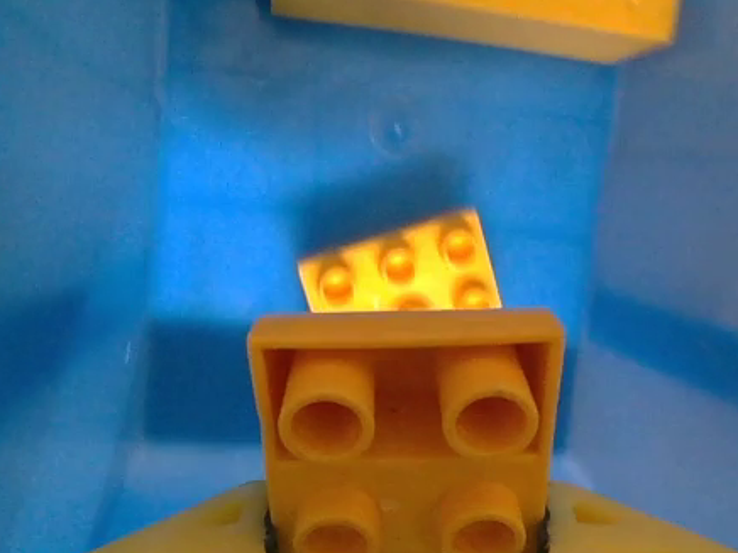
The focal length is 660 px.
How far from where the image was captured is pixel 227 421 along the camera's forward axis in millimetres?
189

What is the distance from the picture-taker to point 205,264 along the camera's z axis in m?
0.183

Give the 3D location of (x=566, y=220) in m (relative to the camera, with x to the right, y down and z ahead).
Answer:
(0.059, -0.017, 0.195)

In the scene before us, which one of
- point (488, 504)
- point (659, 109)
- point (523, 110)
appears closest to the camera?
point (488, 504)

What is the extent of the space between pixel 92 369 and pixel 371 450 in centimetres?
9.0

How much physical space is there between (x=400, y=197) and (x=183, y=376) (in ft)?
0.259

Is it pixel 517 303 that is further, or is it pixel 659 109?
pixel 517 303

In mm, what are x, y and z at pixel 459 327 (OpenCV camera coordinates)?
(10, 6, 73)

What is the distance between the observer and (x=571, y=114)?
191mm

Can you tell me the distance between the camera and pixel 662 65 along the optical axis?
0.545 ft

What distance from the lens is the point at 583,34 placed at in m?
0.162

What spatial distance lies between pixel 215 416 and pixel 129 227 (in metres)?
0.062

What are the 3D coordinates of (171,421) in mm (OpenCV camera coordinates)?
(-55, 41, 186)

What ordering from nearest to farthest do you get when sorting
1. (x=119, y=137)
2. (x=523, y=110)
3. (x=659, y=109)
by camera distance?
(x=119, y=137)
(x=659, y=109)
(x=523, y=110)

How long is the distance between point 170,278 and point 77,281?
0.053 m

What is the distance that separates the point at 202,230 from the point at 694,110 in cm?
12.9

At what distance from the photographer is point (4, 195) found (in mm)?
94

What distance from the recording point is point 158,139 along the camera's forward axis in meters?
0.174

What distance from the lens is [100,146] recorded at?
0.132 metres

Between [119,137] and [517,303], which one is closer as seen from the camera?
[119,137]

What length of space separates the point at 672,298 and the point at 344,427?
114 millimetres

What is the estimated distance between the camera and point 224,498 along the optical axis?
0.086 meters

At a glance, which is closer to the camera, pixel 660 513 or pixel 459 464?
pixel 459 464
